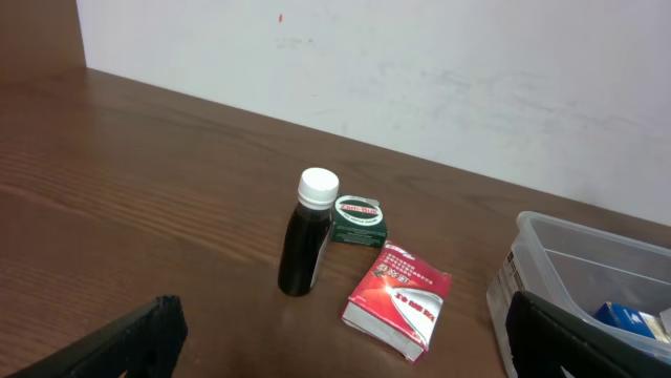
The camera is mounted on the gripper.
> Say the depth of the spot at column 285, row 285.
29.4 centimetres
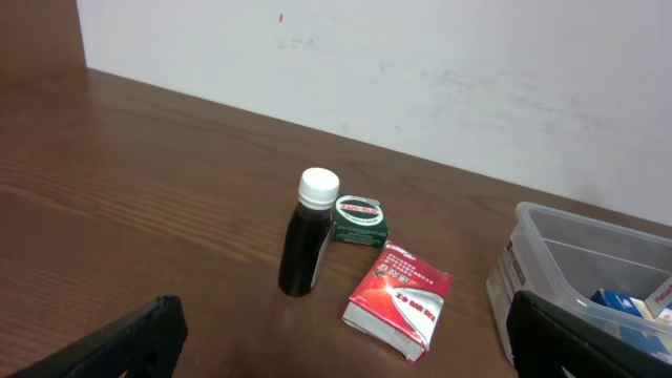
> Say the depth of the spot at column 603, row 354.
6.2 centimetres
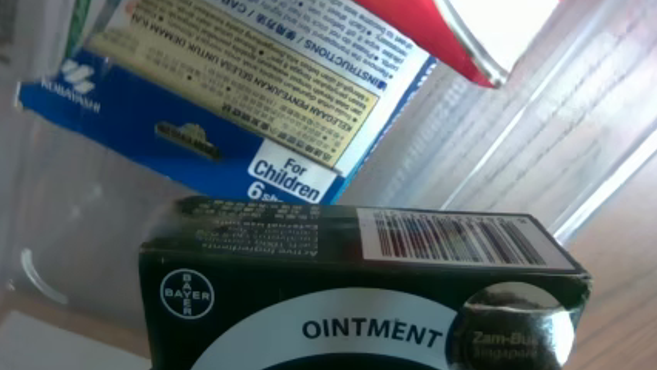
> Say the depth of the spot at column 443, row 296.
6.5 centimetres
